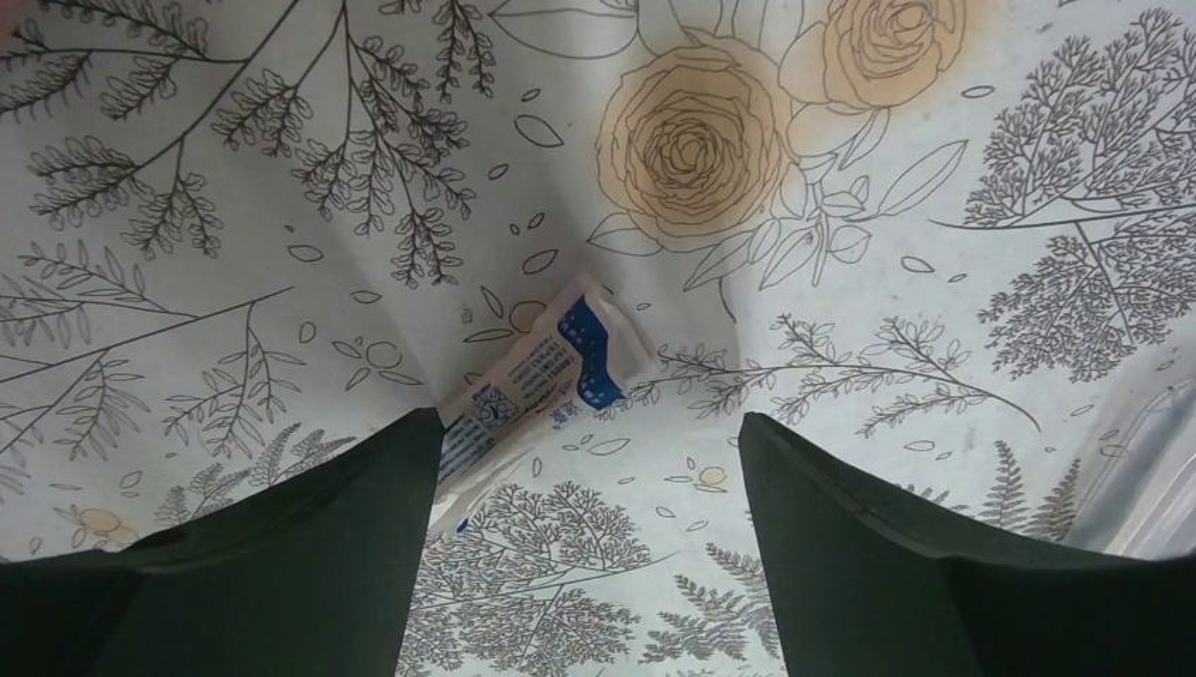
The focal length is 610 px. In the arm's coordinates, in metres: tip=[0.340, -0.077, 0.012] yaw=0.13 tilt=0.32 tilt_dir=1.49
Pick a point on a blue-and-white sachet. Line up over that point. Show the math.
Blue-and-white sachet: at (543, 382)
Where the gripper would land: (591, 419)
Error right in the image: about -0.012 m
Error up in the image: about 0.012 m
Image right, in the arm's axes = (cos(yaw), sin(yaw)) = (cos(0.13), sin(0.13)) = (0.992, 0.130)
Image up, in the arm's axes = (-sin(yaw), cos(yaw)) = (-0.130, 0.992)
Move = error right * image right + error up * image up = -0.012 * (0.992, 0.130) + 0.012 * (-0.130, 0.992) = (-0.013, 0.010) m
New position = tip + move = (0.340, -0.077) + (-0.013, 0.010) = (0.327, -0.067) m
Distance to move = sqrt((-0.013)^2 + 0.010^2) = 0.016 m
Lined up to begin with (within 0.02 m)? 0.016 < 0.02, so yes
